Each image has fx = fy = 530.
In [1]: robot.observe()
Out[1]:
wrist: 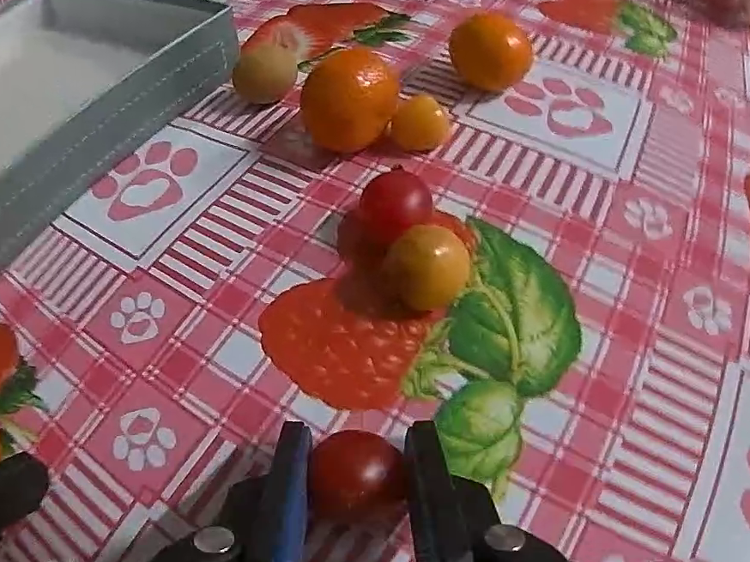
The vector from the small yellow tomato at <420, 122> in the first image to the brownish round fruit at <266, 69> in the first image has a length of 7.0 centimeters.
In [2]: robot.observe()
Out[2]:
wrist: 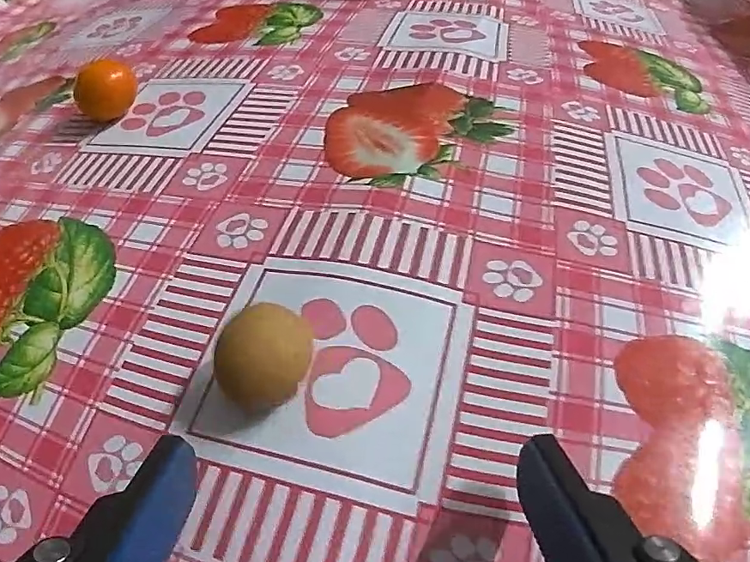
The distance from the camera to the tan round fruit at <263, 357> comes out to 12.5 centimeters.
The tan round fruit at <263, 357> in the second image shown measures 2.4 centimeters across.
